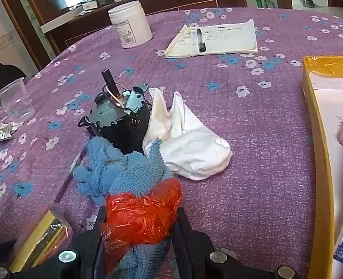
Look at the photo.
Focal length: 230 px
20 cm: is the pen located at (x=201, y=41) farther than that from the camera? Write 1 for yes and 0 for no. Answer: 1
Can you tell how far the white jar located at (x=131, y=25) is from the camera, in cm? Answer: 49.6 cm
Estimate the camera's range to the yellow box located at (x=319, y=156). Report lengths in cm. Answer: 14.5 cm
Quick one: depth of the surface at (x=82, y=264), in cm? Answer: 7.0 cm
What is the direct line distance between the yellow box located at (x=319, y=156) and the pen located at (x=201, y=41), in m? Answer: 0.354 m
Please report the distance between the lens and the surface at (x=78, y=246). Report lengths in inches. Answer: 3.1 in
